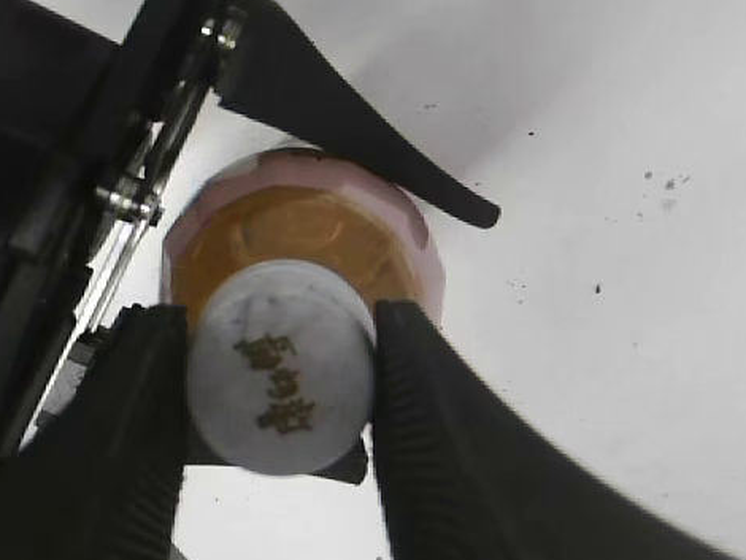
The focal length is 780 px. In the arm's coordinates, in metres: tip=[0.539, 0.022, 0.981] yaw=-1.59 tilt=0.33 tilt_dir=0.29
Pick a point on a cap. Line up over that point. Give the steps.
Cap: pixel (283, 368)
Where the gripper would land: (283, 362)
Gap right in the picture: about 0.001 m
Gap up in the picture: about 0.003 m
Picture right, in the arm's axes = (cos(yaw), sin(yaw)) = (cos(-1.59), sin(-1.59)) = (-0.019, -1.000)
Picture up, in the arm's axes = (-sin(yaw), cos(yaw)) = (1.000, -0.019)
Move = gap right * picture right + gap up * picture up = 0.001 * (-0.019, -1.000) + 0.003 * (1.000, -0.019) = (0.003, -0.001) m
New position = tip + move = (0.539, 0.022) + (0.003, -0.001) = (0.542, 0.021) m
Distance to move = sqrt(0.003^2 + (-0.001)^2) = 0.003 m
Lined up before the move (within 0.02 m)? 0.003 < 0.02, so yes
